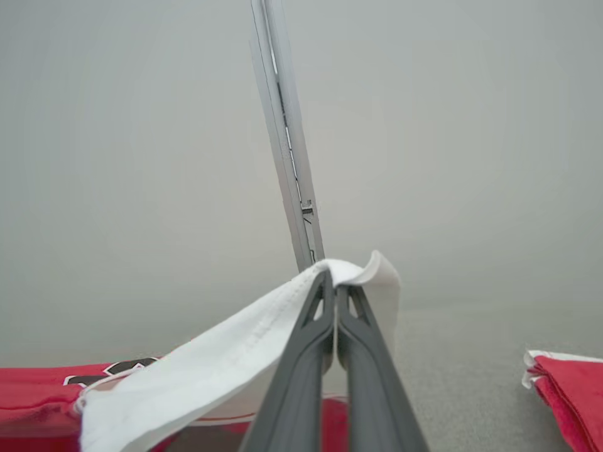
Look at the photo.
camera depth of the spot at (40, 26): 67.2 centimetres
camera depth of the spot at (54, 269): 80.1 centimetres
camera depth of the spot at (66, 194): 74.9 centimetres
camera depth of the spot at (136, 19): 64.9 centimetres
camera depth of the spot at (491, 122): 59.1 centimetres
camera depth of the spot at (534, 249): 61.8 centimetres
